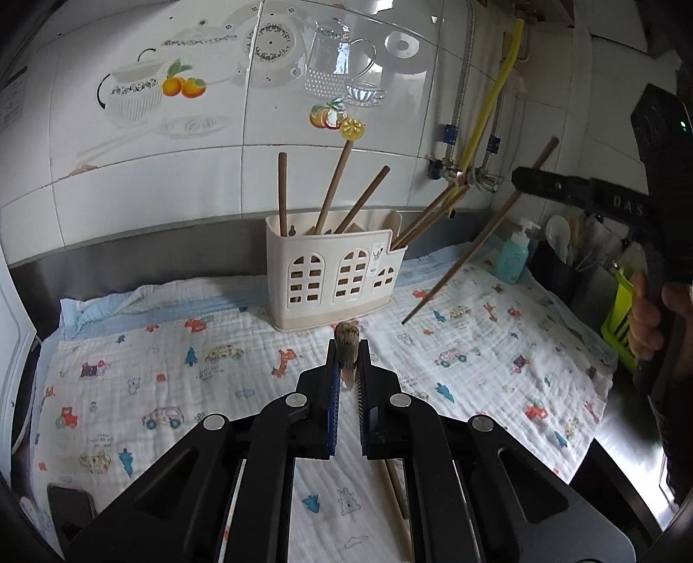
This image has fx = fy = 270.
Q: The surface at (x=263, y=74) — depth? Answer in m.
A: 0.277 m
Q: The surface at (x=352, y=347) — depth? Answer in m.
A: 0.126 m
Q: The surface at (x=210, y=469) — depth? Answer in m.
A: 0.047 m
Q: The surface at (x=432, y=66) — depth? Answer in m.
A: 0.370 m
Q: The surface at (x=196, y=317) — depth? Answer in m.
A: 0.335 m
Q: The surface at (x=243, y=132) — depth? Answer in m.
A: 0.317 m
